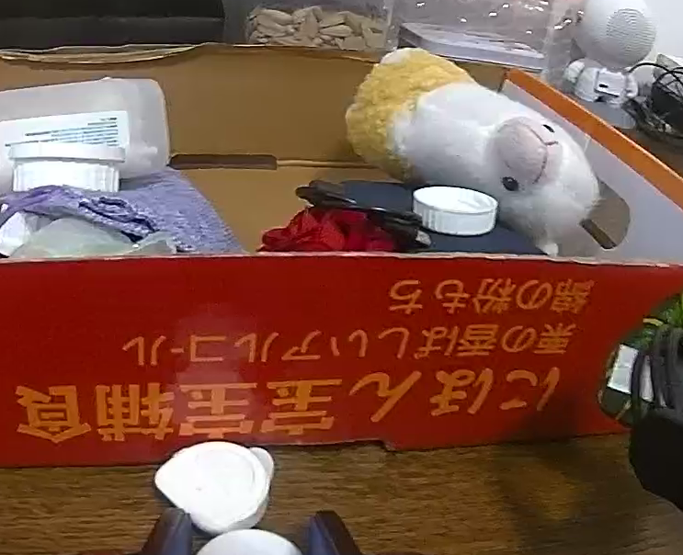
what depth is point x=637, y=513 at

19.4 centimeters

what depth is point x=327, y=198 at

23.1 centimeters

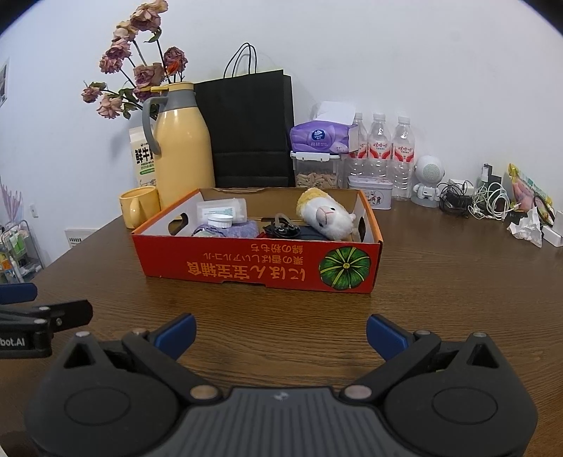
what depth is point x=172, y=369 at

6.4 centimeters

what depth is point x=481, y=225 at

49.6 centimeters

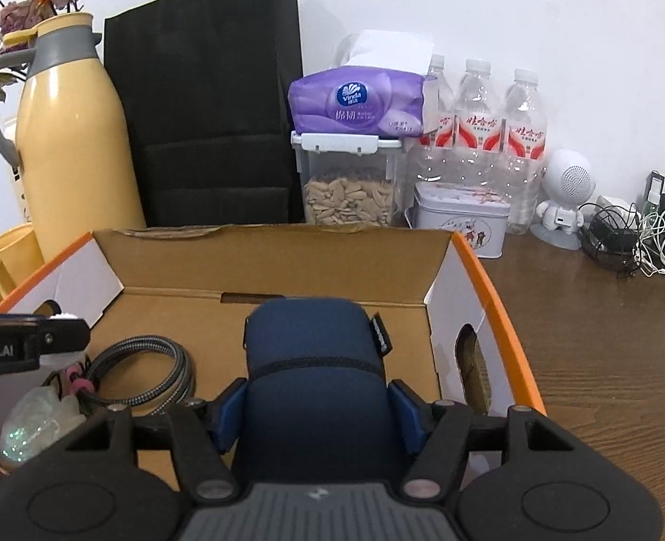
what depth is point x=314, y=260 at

27.5 centimeters

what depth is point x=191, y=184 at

40.4 centimeters

